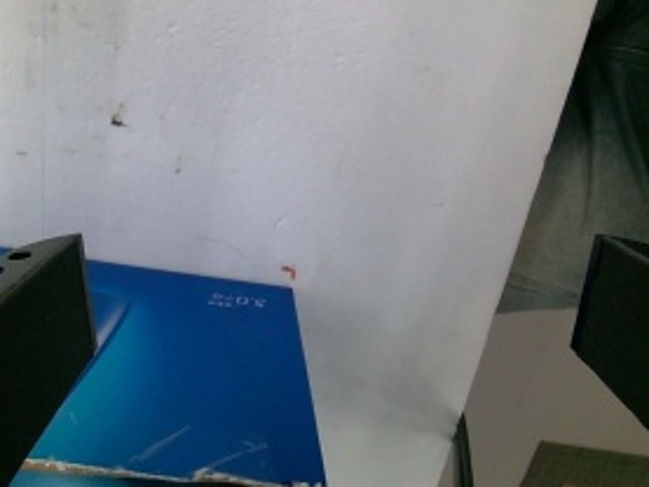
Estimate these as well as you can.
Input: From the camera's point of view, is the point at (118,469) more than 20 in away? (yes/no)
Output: No
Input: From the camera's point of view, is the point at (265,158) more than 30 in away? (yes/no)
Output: No
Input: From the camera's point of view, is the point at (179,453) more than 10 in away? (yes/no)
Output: No
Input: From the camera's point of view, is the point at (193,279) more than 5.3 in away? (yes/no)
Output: Yes
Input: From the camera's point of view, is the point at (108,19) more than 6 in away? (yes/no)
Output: Yes
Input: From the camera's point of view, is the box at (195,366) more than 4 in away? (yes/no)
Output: Yes
